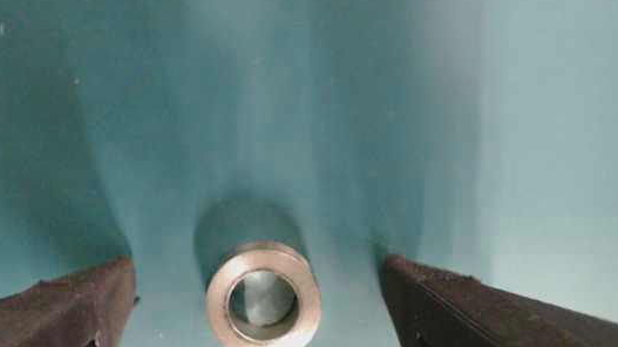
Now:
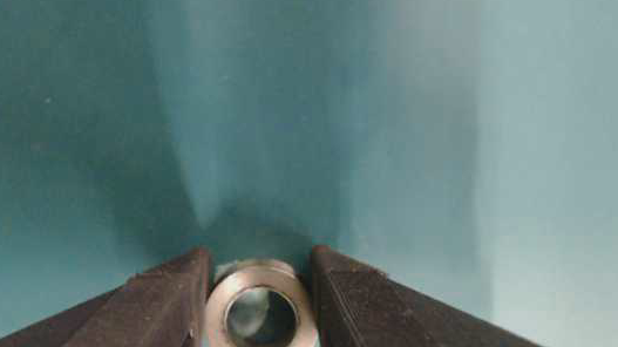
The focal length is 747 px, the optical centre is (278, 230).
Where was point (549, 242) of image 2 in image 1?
[553, 230]
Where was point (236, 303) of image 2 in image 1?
[238, 286]
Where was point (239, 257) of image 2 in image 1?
[243, 239]
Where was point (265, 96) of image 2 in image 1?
[272, 78]
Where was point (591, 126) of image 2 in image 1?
[598, 114]
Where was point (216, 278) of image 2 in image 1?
[216, 263]
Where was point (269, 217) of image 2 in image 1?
[273, 200]
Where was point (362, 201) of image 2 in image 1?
[367, 185]
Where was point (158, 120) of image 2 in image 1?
[164, 100]
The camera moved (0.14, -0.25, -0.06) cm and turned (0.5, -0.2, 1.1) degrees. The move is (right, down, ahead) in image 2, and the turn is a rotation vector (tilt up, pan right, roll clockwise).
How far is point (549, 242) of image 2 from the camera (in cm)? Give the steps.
In image 1: (553, 230)
Lens distortion: small
Corrected for the turn = (553, 230) rotated by (-0.5, 0.2, -1.1) degrees = (556, 231)
Disparity in y = 231 - 242 = -11 px
Pixels from centre = 231 - 230 = 1 px
Depth = (focal length · move down - pixels from centre · move ahead) / disparity = (747 · (-0.25) - 1 · (-0.06)) / (-11) = (-186.75 - (-0.06)) / (-11) = -186.69 / (-11) = 17.0 cm
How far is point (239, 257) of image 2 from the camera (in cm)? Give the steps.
In image 1: (243, 239)
Lens distortion: small
Corrected for the turn = (243, 239) rotated by (-0.5, 0.2, -1.1) degrees = (246, 246)
Disparity in y = 246 - 257 = -11 px
Pixels from centre = 246 - 230 = 16 px
Depth = (focal length · move down - pixels from centre · move ahead) / disparity = (747 · (-0.25) - 16 · (-0.06)) / (-11) = (-186.75 - (-0.96)) / (-11) = -185.79 / (-11) = 16.9 cm
